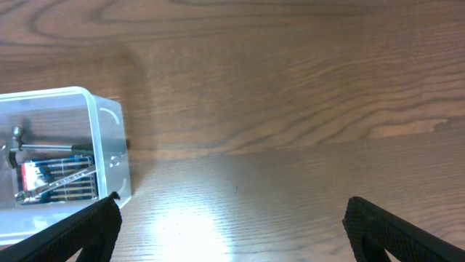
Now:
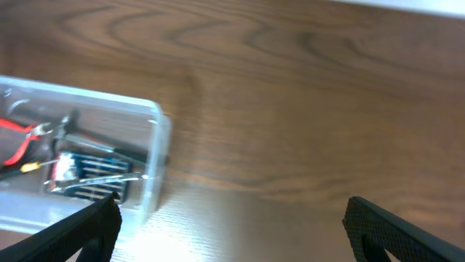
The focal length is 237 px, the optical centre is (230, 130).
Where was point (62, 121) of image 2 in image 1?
[14, 133]
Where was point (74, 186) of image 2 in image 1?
[46, 192]
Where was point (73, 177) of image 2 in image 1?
[44, 183]
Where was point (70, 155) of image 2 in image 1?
[34, 163]
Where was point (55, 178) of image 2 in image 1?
[27, 189]
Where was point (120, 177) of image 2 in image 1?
[85, 171]
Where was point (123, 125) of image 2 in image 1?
[75, 121]
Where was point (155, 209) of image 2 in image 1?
[131, 193]
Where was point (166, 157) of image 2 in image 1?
[126, 141]
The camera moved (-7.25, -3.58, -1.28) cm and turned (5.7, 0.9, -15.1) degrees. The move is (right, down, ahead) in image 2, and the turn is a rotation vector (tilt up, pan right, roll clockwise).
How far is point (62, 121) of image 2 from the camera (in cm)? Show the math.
Same point in image 1: (14, 133)
Lens distortion: small
Corrected for the turn = (14, 133) rotated by (-5.7, -0.9, 15.1) degrees = (12, 99)
Disparity in x = 12 − 62 = -50 px
Pixels from centre = 12 − 230 = -218 px
Depth = (focal length × move right − pixels from centre × move ahead) / disparity = (237 × (-7.25) − (-218) × (-1.28)) / (-50) = (-1718.25 − 279.04) / (-50) = -1997.29 / (-50) = 39.9 cm
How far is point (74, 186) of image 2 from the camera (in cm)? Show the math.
Same point in image 1: (46, 192)
Lens distortion: small
Corrected for the turn = (46, 192) rotated by (-5.7, -0.9, 15.1) degrees = (23, 166)
Disparity in x = 23 − 74 = -51 px
Pixels from centre = 23 − 230 = -207 px
Depth = (focal length × move right − pixels from centre × move ahead) / disparity = (237 × (-7.25) − (-207) × (-1.28)) / (-51) = (-1718.25 − 264.96) / (-51) = -1983.21 / (-51) = 38.9 cm
